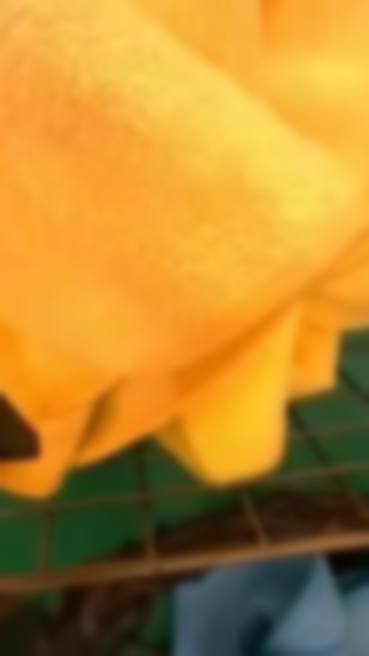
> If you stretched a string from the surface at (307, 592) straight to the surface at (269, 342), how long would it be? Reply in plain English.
I'd say 113 millimeters.
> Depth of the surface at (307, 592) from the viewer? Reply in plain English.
Close to 231 millimeters.
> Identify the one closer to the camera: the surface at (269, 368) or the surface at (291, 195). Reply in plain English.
Going with the surface at (291, 195).
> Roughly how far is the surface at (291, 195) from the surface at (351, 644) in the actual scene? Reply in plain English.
~180 millimeters
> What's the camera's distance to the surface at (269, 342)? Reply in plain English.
172 millimeters or so.
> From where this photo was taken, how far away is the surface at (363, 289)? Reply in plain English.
It's 180 millimeters away.
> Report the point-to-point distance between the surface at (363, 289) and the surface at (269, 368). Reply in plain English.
Estimated: 32 millimeters.
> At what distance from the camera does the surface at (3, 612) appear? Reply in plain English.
Approximately 83 millimeters.
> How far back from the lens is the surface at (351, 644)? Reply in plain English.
It's roughly 240 millimeters from the lens.
